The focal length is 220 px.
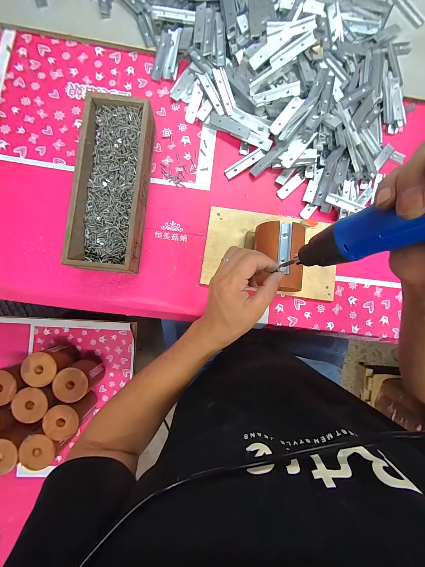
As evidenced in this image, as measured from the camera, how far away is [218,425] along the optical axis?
0.23m

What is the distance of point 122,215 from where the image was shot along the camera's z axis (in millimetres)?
366

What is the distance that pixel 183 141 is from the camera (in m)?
0.42

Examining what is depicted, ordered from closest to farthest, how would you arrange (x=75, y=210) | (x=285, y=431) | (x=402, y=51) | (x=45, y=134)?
1. (x=285, y=431)
2. (x=75, y=210)
3. (x=45, y=134)
4. (x=402, y=51)

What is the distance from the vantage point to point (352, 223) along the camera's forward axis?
0.17 m

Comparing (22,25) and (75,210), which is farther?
(22,25)

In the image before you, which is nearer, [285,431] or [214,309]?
[285,431]

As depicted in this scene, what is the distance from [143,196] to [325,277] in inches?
13.91

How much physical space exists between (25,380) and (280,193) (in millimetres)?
698

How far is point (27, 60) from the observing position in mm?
412

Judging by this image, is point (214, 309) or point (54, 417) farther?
point (54, 417)

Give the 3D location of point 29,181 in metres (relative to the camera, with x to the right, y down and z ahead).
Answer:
(-0.326, -0.181, 0.392)

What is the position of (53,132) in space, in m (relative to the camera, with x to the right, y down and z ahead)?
(-0.293, -0.278, 0.407)

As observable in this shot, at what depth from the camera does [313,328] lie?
0.40 m

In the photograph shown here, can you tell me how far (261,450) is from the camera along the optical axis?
0.18 meters

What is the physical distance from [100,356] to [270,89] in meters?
0.73

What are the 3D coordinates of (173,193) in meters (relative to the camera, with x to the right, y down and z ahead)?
(-0.073, -0.168, 0.412)

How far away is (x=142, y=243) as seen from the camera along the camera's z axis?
39.5cm

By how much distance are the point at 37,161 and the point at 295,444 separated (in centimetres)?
57.3

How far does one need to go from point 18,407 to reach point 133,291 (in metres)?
0.43

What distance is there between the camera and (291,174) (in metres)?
0.42

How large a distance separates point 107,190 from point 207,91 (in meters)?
0.27

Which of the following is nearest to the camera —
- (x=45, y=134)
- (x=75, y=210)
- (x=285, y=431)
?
(x=285, y=431)
